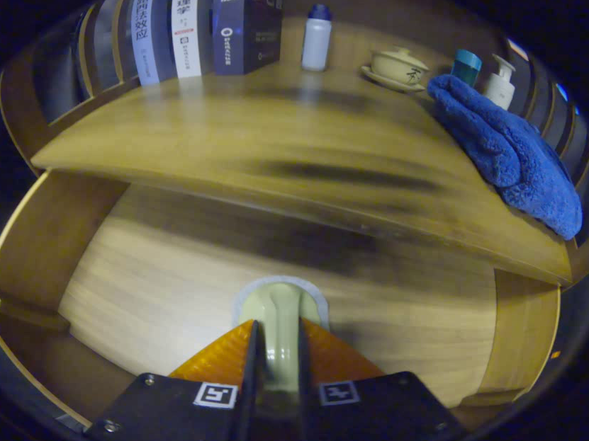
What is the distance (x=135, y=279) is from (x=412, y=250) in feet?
0.858

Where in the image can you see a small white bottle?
(315, 37)

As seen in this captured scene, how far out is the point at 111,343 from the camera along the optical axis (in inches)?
4.74

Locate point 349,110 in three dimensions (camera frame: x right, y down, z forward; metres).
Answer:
(0.041, -0.094, 0.152)

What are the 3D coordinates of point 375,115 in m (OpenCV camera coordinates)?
(0.063, -0.094, 0.154)

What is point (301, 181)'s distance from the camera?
0.311 ft

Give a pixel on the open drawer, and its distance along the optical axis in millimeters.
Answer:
(160, 279), 164 millimeters

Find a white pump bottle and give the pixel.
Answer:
[501, 82]

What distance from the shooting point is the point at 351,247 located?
203mm

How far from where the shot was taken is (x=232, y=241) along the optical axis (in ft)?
0.638

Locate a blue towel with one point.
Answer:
(503, 151)

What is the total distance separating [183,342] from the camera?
0.136 metres

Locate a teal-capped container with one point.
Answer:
(466, 66)

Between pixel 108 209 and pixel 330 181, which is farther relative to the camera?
pixel 108 209

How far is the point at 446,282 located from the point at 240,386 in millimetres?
219

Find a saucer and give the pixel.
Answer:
(380, 78)

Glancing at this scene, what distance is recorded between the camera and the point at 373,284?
0.184 m

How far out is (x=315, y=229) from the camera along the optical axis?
0.211 m

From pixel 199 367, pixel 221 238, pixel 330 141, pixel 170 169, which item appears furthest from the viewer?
pixel 221 238

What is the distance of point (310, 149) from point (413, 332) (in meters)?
0.183

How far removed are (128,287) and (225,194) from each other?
0.151 meters

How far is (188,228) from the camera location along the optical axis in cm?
19.8

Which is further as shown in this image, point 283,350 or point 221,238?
point 221,238
